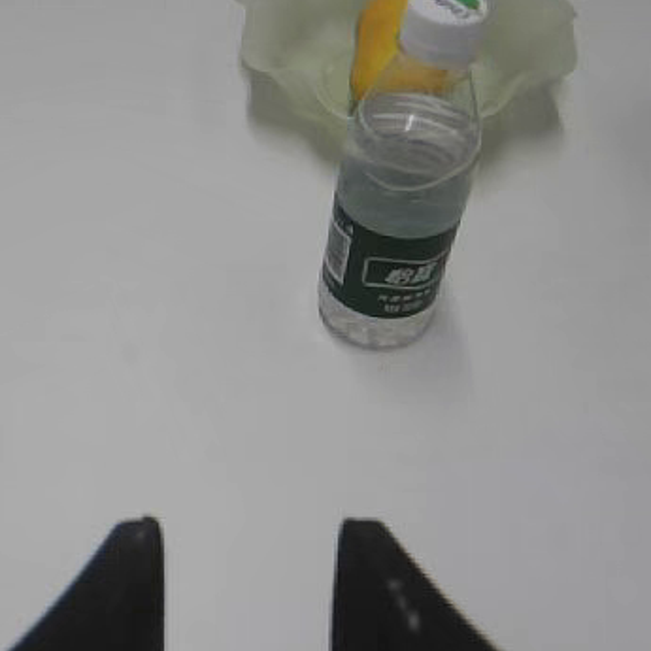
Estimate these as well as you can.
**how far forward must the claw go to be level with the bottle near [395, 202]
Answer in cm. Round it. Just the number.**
28

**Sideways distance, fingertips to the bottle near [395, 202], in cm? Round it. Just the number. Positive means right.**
7

